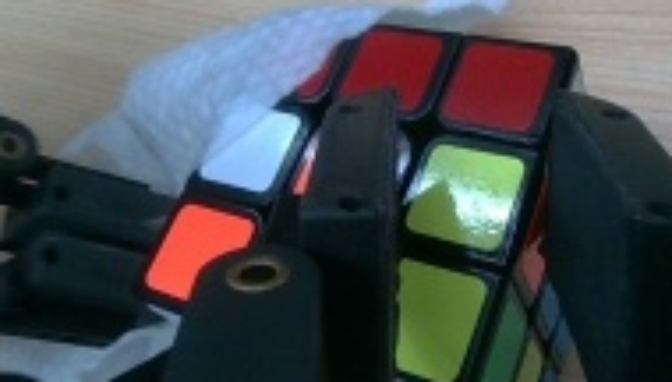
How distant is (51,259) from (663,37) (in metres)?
0.136

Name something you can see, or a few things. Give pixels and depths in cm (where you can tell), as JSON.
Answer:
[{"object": "cube", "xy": [454, 231], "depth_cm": 9.3}, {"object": "wipe", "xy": [217, 79]}]

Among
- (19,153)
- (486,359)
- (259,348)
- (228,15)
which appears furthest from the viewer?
(228,15)

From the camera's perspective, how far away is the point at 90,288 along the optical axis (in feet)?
0.435

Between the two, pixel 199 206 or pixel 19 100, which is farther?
pixel 19 100

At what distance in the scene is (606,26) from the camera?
177 mm

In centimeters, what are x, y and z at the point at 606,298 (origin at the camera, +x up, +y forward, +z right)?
(-1.1, 7.6, 2.7)

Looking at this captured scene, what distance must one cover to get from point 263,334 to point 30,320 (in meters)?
0.083

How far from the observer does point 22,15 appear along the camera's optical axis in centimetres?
26.4

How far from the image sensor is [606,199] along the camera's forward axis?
0.246ft

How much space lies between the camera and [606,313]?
0.077m

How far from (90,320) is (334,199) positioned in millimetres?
78

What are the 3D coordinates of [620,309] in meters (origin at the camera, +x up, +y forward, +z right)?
(-0.011, 0.073, 0.027)

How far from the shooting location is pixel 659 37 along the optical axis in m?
0.170

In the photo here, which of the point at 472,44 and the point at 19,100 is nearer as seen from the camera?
the point at 472,44

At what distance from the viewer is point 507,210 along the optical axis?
0.301 feet

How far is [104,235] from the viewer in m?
0.139
